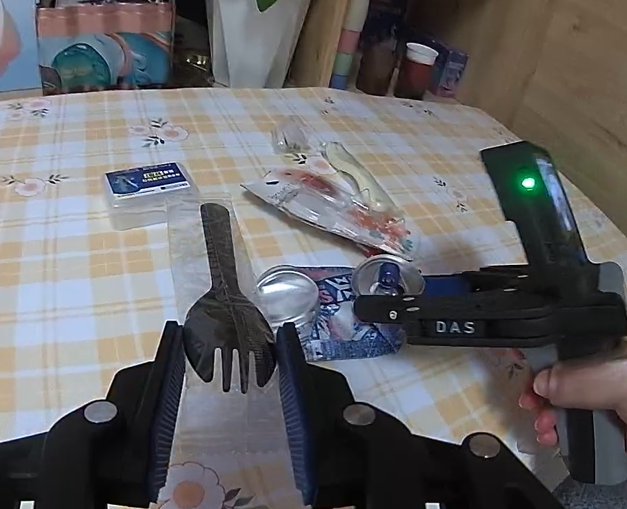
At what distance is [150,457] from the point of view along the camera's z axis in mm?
68

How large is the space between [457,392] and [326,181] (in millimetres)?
249

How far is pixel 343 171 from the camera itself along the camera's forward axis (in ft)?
1.518

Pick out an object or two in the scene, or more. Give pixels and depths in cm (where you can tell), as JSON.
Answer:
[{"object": "crushed blue can", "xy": [385, 278], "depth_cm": 31.5}, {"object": "clear wrapper", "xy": [227, 310]}]

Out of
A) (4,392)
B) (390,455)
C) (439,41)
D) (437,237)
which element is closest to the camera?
(390,455)

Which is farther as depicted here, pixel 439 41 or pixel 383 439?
pixel 439 41

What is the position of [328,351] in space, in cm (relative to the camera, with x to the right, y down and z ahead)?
(1.2, 6.5, 28.4)

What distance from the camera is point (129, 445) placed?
6.9cm

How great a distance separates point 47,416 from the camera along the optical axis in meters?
0.197

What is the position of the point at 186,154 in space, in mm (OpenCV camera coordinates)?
(-133, -106, 426)

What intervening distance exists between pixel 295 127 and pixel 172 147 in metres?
0.169

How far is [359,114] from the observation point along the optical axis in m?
0.622

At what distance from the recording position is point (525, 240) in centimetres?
20.4

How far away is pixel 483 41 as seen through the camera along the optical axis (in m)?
0.804

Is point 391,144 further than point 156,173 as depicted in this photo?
Yes

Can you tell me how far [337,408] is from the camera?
8.6cm

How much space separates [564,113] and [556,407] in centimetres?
78.9

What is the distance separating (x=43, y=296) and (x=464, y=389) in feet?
1.034
